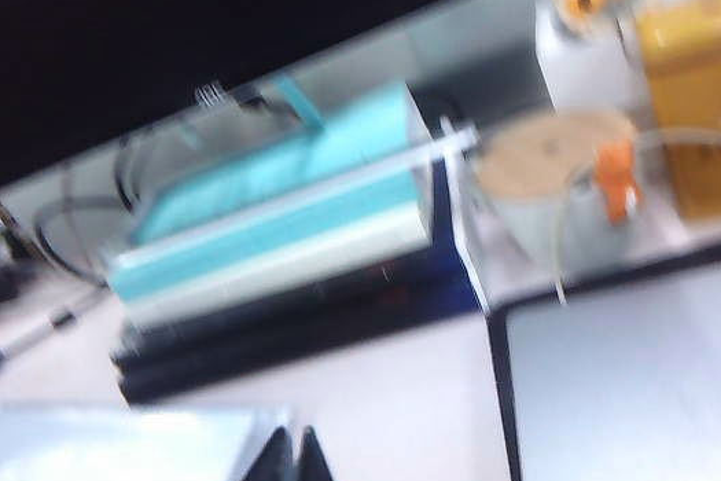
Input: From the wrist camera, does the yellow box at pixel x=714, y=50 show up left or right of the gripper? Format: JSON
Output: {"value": "right"}
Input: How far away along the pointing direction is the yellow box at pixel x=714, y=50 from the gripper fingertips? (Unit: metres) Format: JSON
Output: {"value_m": 0.284}
